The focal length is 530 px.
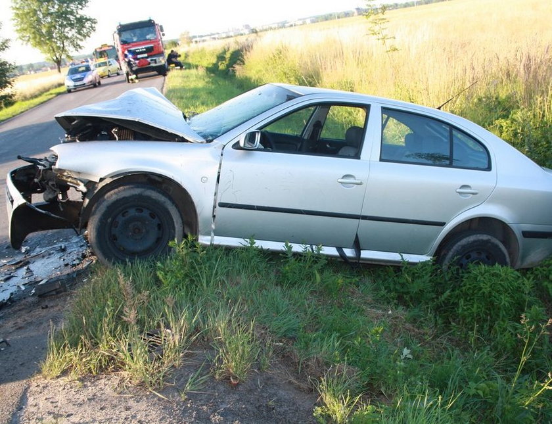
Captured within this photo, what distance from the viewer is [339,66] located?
1421 centimetres

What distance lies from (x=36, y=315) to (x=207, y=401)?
189 centimetres

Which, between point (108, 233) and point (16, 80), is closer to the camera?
point (108, 233)

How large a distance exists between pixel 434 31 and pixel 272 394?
544 inches

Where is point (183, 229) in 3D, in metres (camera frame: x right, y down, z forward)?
(-0.81, 0.15, 4.59)

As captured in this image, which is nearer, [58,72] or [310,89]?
[310,89]

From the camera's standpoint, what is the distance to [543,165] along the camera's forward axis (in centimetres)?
754

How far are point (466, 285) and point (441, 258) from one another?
1.67 feet

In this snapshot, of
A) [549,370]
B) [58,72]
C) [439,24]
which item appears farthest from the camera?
[58,72]

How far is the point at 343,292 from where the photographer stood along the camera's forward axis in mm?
4676

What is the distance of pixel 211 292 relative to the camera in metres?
4.03

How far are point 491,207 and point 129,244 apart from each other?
10.9 ft

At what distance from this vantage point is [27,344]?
12.1ft

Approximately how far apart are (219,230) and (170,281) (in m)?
0.83

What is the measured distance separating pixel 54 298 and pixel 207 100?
1094 centimetres

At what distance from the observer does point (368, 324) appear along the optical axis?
4.16 metres

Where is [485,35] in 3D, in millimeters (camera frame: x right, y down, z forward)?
(5464, -4597, 13812)

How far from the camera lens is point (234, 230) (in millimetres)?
4676

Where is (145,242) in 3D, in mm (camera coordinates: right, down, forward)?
(-1120, 260, 4543)

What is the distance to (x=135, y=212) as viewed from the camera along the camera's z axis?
4.47 meters

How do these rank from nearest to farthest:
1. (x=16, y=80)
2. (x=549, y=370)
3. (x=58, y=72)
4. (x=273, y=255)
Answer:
1. (x=549, y=370)
2. (x=273, y=255)
3. (x=16, y=80)
4. (x=58, y=72)

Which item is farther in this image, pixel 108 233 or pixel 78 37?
pixel 78 37

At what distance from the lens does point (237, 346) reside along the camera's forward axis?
3291mm
